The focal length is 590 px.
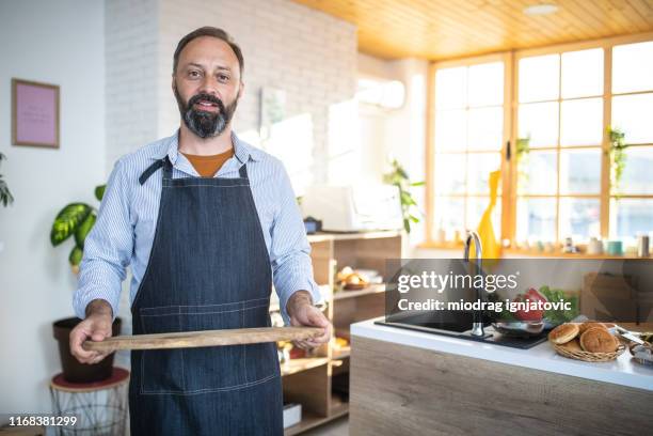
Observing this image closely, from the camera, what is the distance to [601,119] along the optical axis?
557 centimetres

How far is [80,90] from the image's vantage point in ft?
12.6

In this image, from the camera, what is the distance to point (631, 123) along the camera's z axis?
17.7 feet

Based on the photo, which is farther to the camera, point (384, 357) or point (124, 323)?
point (124, 323)

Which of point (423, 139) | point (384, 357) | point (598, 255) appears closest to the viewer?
point (384, 357)

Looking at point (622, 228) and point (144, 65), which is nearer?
point (144, 65)

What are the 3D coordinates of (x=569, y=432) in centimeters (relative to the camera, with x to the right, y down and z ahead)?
(81, 72, 197)

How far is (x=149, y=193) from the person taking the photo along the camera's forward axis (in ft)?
5.76

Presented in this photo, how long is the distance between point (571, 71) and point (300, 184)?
302cm

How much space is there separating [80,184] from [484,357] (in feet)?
9.32

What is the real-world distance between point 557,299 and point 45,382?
309 centimetres

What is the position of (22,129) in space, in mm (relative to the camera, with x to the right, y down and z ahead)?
(-1818, -527, 3529)

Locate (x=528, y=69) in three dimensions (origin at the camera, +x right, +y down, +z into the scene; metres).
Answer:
(2.05, -1.50, 5.97)

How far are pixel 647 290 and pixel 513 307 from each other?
855mm

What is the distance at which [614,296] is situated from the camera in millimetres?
2793

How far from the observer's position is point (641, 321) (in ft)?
8.36

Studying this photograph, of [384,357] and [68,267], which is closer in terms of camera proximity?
[384,357]

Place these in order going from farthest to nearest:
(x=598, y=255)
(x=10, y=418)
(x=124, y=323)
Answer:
(x=598, y=255), (x=124, y=323), (x=10, y=418)

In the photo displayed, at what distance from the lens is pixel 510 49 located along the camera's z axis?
19.7 ft

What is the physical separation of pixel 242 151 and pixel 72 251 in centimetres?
215

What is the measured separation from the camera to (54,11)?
12.1 ft

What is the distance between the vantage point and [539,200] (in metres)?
5.95

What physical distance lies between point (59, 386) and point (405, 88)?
4615 mm
